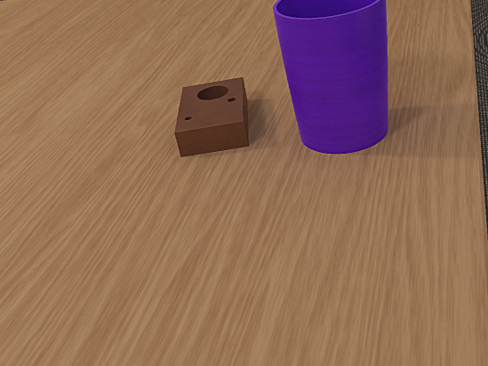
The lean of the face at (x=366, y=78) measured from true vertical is 3 deg.
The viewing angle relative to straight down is 58 deg.
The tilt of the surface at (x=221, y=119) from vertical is 89 deg.
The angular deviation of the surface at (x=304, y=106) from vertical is 4 deg.
